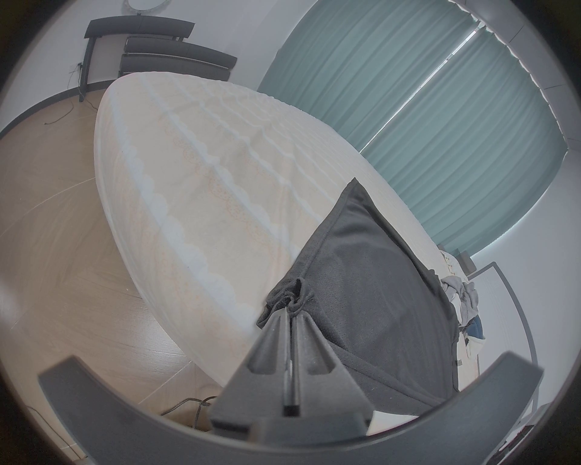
- What distance separates the surface at (363, 277) from the camera? No need to be exact. Don't use digits.
- eighteen centimetres
- What distance separates the surface at (245, 117) from the camera? No need to be exact. Don't use digits.
- twenty-eight centimetres
- What distance separates the surface at (282, 267) from the camera? No need to be exact. Don't use digits.
- thirteen centimetres
